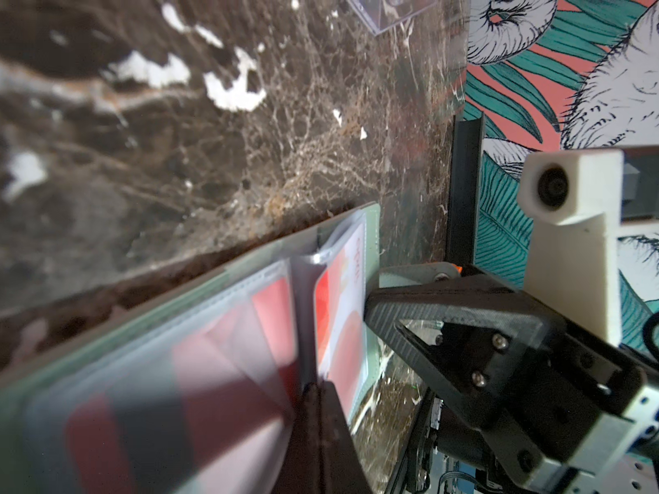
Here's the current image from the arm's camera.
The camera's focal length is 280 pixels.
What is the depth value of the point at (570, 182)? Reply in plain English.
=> Estimated at 12.8 centimeters.
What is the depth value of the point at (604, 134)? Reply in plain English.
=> Estimated at 50.1 centimeters.
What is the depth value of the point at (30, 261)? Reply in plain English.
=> Estimated at 4.1 centimeters.
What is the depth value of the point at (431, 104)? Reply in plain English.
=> Estimated at 28.1 centimeters.
